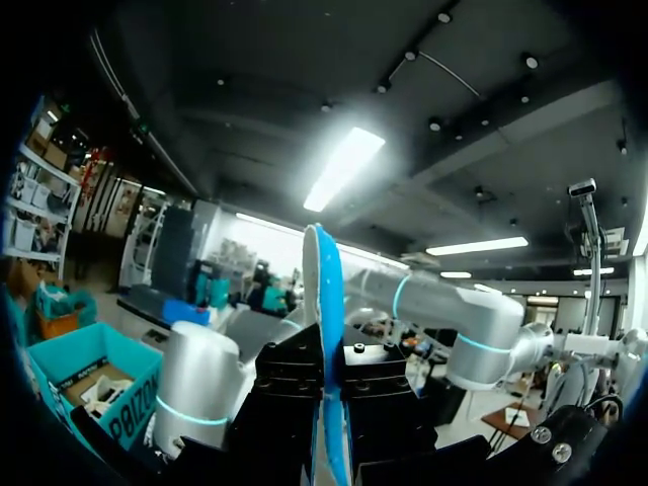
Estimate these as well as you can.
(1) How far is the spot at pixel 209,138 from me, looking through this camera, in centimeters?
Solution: 274.0
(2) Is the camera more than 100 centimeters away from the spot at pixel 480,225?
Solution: Yes.
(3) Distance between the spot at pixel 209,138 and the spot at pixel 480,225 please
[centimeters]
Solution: 463.3
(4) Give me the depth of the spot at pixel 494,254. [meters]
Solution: 3.796
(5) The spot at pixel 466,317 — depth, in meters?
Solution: 0.317
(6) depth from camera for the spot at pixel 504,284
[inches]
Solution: 176.6
